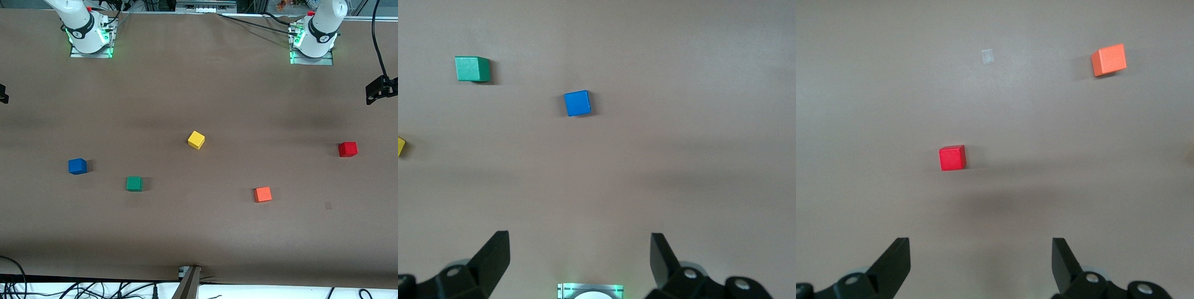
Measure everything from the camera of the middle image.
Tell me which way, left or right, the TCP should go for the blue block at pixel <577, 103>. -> Left, judging by the image.
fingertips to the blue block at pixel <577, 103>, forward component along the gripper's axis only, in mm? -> Something like 373 millimetres.
